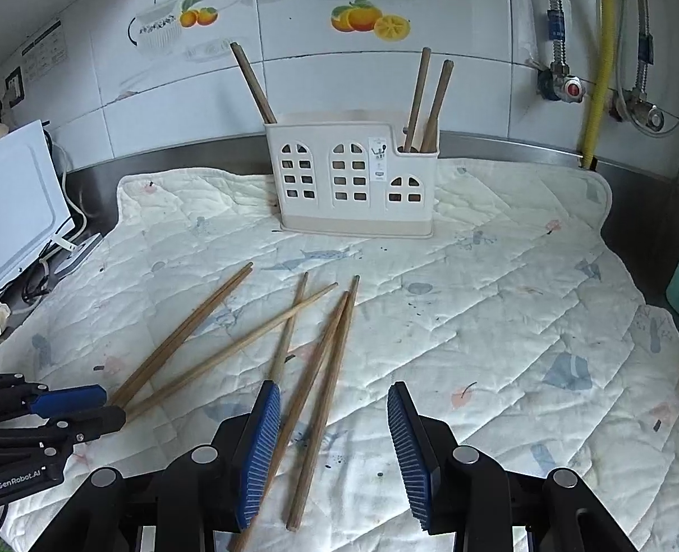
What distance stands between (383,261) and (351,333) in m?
0.11

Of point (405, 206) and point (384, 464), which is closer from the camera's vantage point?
point (384, 464)

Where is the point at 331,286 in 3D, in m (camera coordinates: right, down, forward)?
(-0.008, 0.010, 0.333)

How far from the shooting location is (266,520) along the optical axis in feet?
0.51

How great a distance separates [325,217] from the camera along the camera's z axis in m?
0.41

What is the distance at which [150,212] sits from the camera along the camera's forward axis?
51.8cm

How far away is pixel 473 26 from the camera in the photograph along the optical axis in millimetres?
327

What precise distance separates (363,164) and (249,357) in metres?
0.23

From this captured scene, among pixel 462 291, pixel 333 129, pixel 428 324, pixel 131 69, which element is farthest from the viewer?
pixel 131 69

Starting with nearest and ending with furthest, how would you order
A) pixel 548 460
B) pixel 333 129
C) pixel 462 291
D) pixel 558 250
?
pixel 548 460, pixel 462 291, pixel 333 129, pixel 558 250

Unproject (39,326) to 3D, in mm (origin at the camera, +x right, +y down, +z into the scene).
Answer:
(-372, 53, 305)

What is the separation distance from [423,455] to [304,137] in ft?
1.14

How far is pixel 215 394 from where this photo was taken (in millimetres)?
233

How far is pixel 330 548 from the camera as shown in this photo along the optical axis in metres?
0.14

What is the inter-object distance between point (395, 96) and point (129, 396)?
44.7cm

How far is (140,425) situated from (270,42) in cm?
46.8

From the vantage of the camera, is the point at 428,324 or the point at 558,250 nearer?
the point at 428,324

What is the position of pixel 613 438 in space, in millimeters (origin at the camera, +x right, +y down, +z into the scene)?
(196, 109, 167)

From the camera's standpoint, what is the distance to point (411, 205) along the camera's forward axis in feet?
1.26

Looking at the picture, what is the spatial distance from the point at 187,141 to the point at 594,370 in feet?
1.98

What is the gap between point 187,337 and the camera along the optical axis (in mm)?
284

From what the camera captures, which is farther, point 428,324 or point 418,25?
point 418,25

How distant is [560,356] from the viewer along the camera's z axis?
0.774 feet
